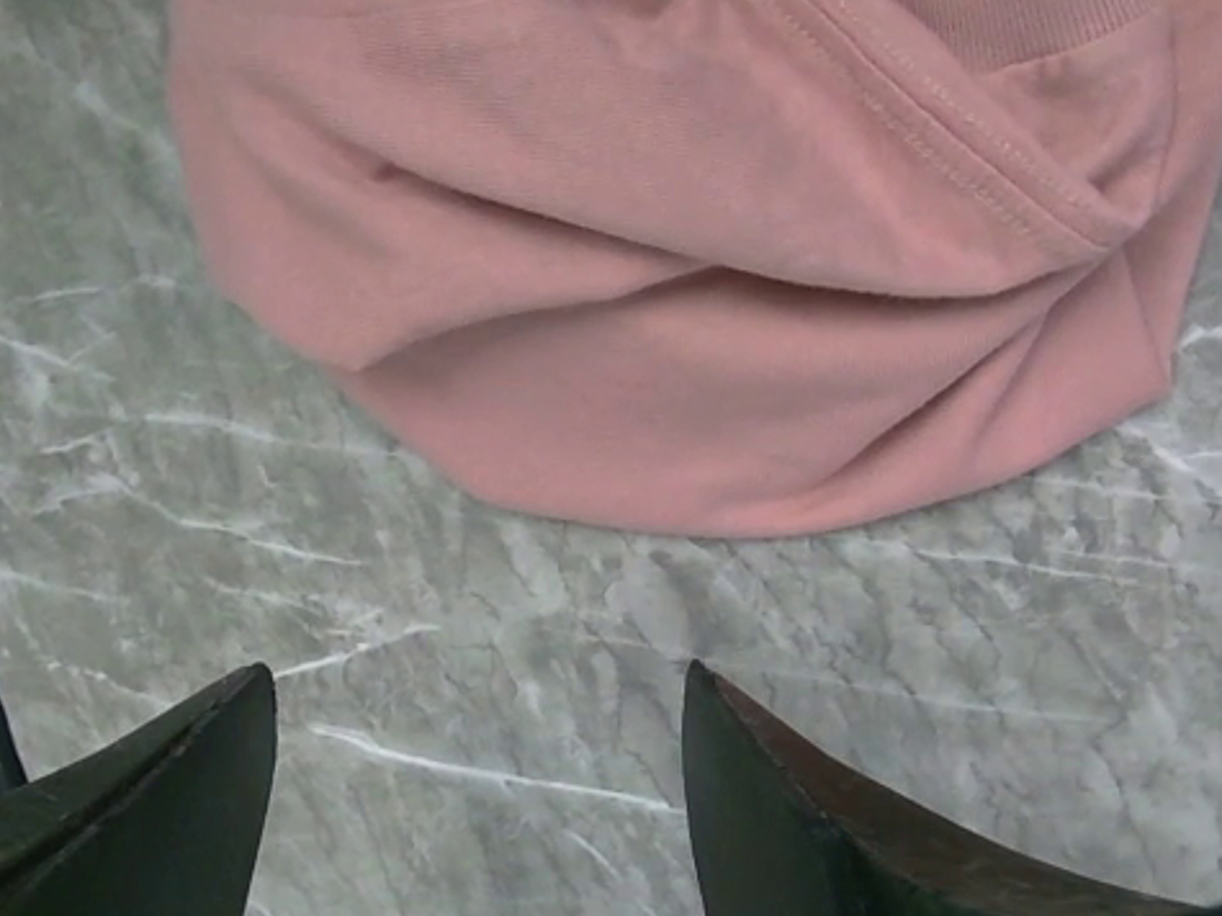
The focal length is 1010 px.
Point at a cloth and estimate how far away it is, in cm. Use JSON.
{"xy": [680, 243], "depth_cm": 17.6}
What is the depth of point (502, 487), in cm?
24.3
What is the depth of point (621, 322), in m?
0.198
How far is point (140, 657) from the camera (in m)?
0.295
